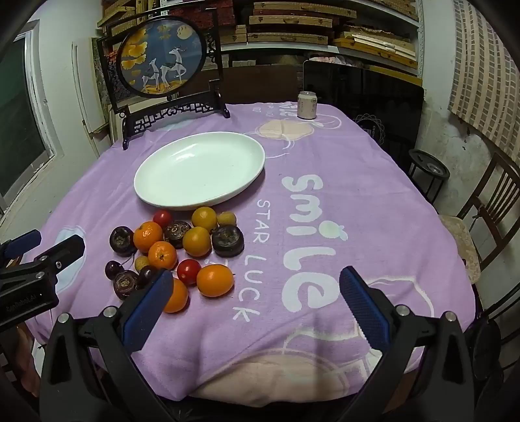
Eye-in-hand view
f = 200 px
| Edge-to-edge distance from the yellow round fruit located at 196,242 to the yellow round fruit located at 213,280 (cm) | 3.2 centimeters |
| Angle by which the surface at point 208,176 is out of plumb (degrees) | 87 deg |
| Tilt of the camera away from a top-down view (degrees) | 45 deg |
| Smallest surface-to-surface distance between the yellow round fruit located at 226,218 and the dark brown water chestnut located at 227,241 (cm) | 0.9 centimeters |
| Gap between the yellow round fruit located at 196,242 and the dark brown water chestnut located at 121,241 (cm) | 8.2 centimeters |
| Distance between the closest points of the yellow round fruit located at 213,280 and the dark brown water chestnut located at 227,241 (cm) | 3.0 centimeters |
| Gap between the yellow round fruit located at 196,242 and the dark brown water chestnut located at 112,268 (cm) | 9.2 centimeters |
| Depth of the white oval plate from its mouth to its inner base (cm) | 2.8 centimeters |
